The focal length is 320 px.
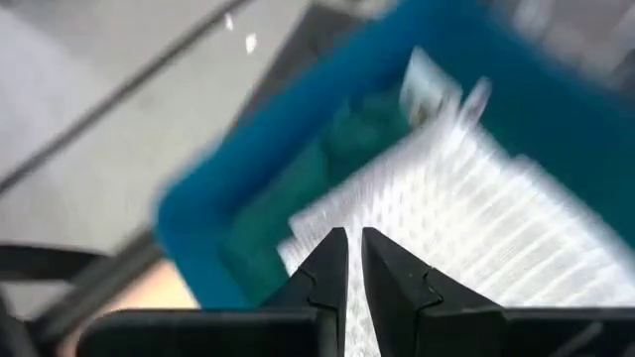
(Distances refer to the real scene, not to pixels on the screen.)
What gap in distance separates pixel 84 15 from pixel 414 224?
2.06 m

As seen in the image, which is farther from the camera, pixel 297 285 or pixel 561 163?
pixel 561 163

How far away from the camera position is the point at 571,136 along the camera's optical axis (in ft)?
0.50

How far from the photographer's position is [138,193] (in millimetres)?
1222

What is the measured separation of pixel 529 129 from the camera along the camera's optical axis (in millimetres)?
169

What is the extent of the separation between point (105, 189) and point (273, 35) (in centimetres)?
91.7

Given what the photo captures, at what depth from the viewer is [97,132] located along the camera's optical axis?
1.35m

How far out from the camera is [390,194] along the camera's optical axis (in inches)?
5.31

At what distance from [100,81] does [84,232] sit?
68.3 centimetres

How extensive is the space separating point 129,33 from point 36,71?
50.5 centimetres

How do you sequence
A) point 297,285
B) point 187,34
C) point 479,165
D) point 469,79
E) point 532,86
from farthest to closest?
point 187,34 > point 469,79 > point 532,86 > point 479,165 > point 297,285

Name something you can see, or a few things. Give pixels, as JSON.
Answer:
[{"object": "dark green cloth", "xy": [341, 149]}]

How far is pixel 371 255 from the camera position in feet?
0.29

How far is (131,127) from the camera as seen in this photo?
4.328 ft

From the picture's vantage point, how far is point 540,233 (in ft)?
0.39

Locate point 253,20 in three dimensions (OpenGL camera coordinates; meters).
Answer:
(-0.285, 0.693, -1.367)

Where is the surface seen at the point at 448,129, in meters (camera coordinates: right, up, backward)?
(0.055, 0.023, -0.137)

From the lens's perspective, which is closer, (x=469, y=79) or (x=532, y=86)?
(x=532, y=86)
